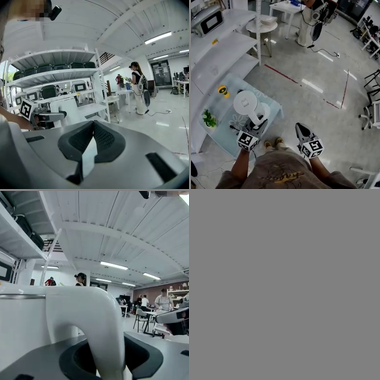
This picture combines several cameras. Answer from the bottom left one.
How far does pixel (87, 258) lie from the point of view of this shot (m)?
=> 3.748 metres
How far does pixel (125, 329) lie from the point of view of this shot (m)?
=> 2.318 metres
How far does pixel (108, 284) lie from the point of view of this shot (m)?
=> 4.916 metres
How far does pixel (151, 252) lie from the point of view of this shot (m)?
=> 1.820 metres
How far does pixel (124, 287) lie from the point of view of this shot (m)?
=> 4.897 metres
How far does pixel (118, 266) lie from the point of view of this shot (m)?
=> 2.931 metres
